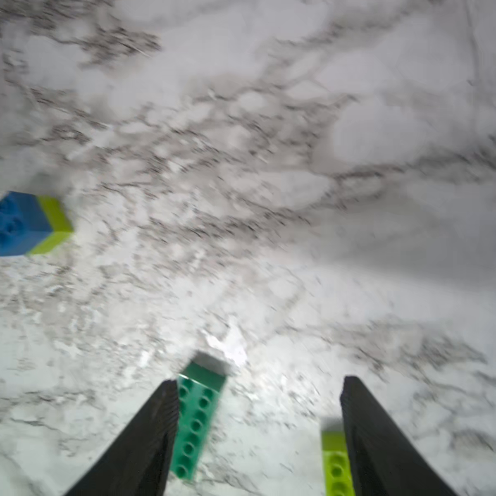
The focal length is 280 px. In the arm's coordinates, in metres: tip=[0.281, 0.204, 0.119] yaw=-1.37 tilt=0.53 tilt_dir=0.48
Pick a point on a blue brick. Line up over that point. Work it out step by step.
Blue brick: at (15, 222)
Going straight down, the gripper lands at: (282, 321)
Error right in the image: about -0.182 m
Error up in the image: about 0.064 m
Image right, in the arm's axes = (cos(yaw), sin(yaw)) = (cos(-1.37), sin(-1.37)) = (0.199, -0.980)
Image up, in the arm's axes = (-sin(yaw), cos(yaw)) = (0.980, 0.199)
Move = error right * image right + error up * image up = -0.182 * (0.199, -0.980) + 0.064 * (0.980, 0.199) = (0.027, 0.191) m
Goal = tip + move = (0.281, 0.204) + (0.027, 0.191) = (0.308, 0.395) m
Distance to move = sqrt(0.027^2 + 0.191^2) = 0.193 m
Lined up before moving (within 0.02 m)? 0.193 >= 0.02, so no
